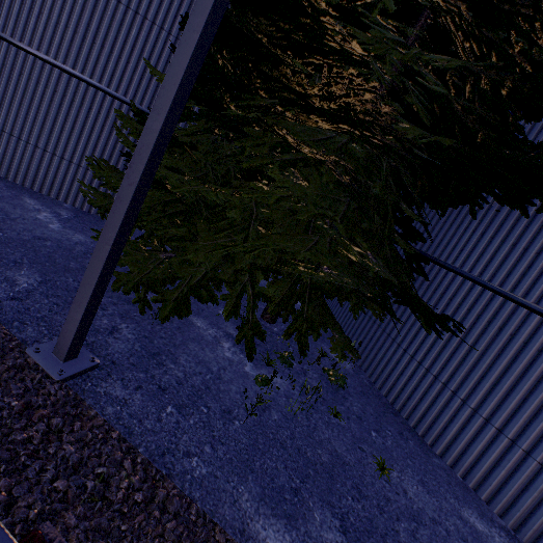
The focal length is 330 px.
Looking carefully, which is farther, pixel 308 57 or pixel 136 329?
pixel 308 57

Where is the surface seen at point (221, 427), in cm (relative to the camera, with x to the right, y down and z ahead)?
(-57, 174, 383)

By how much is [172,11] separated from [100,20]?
1541 mm

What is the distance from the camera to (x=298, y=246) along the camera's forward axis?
16.0 ft

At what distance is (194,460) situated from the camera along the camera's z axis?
326cm

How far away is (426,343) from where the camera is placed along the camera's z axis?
6453 mm

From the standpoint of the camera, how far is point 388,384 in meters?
6.83

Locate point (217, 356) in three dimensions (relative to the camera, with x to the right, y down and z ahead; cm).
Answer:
(-83, 127, 507)

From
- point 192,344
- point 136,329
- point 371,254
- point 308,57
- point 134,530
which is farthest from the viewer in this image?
point 308,57

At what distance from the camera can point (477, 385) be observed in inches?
220

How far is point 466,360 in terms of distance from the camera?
5.81 metres

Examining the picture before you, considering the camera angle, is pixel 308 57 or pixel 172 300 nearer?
pixel 172 300

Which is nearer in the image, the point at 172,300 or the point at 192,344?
the point at 172,300

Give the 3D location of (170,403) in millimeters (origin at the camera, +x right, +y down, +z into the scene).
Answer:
(-1133, 1457, 3748)

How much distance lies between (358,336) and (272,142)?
5.01 metres

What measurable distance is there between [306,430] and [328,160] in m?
3.47

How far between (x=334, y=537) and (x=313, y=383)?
8.45 feet

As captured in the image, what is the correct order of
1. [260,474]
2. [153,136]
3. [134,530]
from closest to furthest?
[134,530] < [153,136] < [260,474]

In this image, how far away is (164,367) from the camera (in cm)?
424

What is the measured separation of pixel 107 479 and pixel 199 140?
6.10 meters

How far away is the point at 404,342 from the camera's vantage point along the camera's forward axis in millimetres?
6828

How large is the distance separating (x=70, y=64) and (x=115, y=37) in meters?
1.15

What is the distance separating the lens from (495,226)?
6017 millimetres
